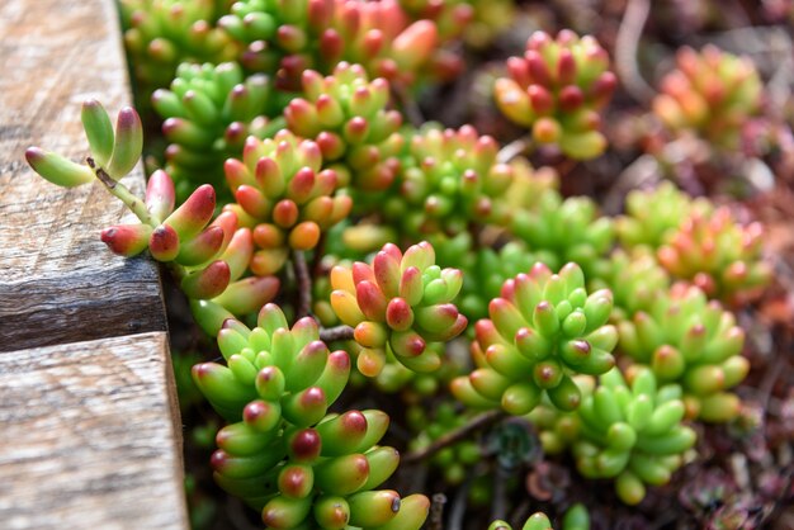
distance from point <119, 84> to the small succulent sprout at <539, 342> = 4.7 inches.
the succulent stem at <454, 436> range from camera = 12.9 inches.
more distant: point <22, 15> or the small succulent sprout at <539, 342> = Point <22, 15>.
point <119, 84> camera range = 13.0 inches.
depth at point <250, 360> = 11.1 inches.
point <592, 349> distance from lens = 11.8 inches.
